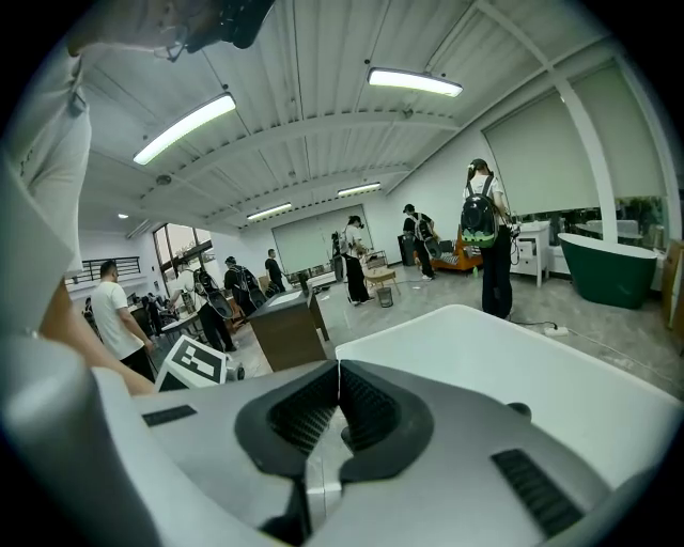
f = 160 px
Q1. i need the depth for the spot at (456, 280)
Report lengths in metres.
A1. 2.55

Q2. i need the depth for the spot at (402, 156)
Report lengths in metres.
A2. 3.16

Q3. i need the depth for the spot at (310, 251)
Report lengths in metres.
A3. 4.76

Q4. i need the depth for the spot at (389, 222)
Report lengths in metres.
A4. 4.80

